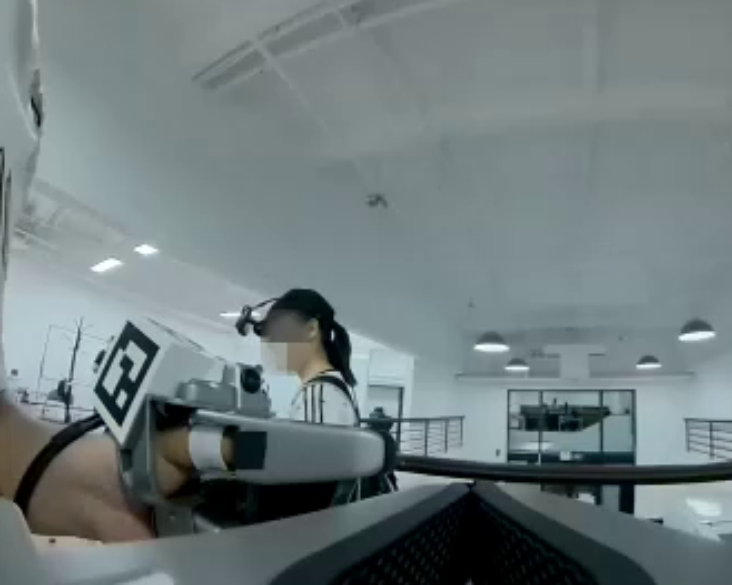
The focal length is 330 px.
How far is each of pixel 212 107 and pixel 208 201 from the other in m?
0.738

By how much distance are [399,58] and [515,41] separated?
33.18 inches

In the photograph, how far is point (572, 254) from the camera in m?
4.192

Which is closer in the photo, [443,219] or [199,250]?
[199,250]

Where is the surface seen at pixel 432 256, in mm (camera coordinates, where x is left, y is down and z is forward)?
(-941, -525, 4819)

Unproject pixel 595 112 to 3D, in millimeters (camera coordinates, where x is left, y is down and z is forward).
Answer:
(-1761, -1566, 2183)

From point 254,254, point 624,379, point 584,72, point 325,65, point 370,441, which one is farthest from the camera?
point 624,379

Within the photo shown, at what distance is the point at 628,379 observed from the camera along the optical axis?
17.820ft

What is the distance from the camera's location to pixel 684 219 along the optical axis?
2.822m

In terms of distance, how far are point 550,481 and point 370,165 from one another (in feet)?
10.463

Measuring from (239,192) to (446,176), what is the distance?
77.33 inches

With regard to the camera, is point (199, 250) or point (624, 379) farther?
point (624, 379)

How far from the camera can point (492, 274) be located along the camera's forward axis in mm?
5013

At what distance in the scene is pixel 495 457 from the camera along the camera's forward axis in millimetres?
6050

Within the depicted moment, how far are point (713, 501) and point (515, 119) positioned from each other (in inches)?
116.74

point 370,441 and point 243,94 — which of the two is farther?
point 243,94

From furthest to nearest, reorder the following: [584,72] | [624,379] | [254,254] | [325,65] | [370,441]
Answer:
[624,379] > [254,254] > [325,65] > [584,72] > [370,441]

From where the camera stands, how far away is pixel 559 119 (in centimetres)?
238.3

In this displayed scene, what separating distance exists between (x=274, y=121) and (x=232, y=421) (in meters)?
3.223

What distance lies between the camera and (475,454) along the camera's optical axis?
6.170 meters

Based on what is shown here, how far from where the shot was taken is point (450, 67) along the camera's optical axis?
2275 millimetres

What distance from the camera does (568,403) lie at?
5795 millimetres

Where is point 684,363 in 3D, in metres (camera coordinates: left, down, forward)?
(-6.438, 1.416, 4.784)
